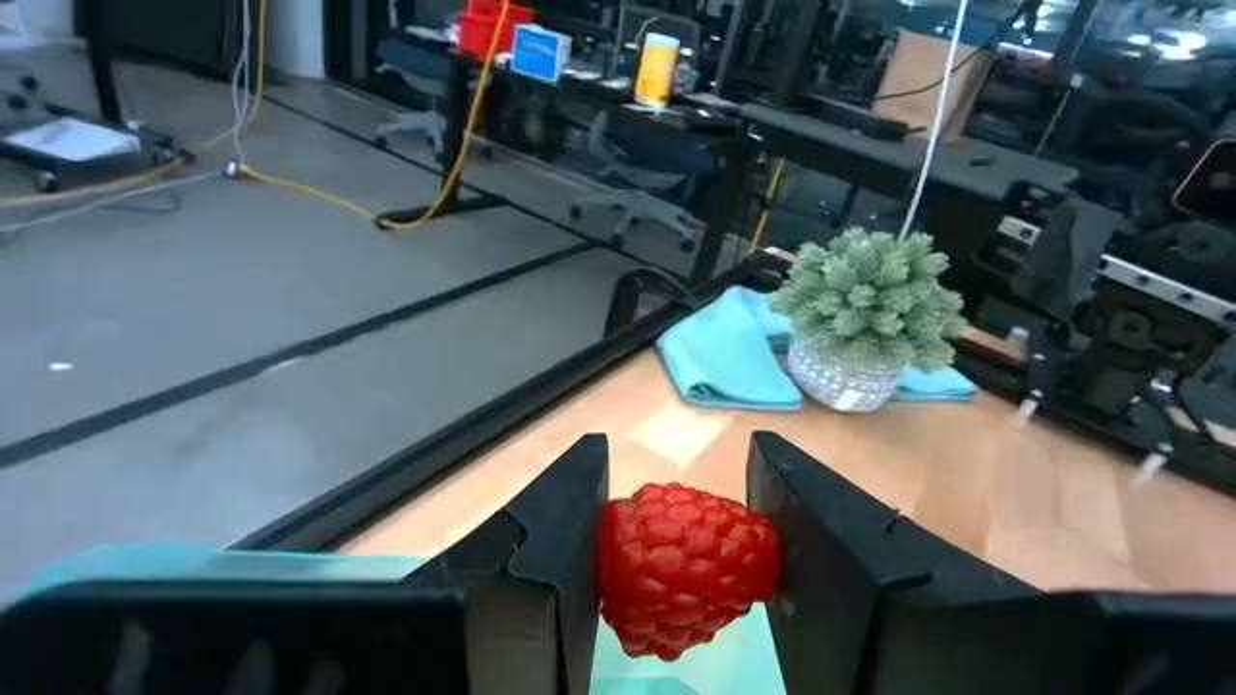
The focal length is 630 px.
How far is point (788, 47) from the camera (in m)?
1.022
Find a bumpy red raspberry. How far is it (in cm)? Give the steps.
Location: (688, 566)
Endpoints: (689, 487), (689, 649)
Size in the image = 649 − 487 = 162 px
True size ≈ 2.2 cm
Depth = focal length × true size ÷ size in the image = 630 × 2.2 ÷ 162 = 8.6 cm
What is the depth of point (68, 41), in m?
3.532
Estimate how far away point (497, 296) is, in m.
2.370
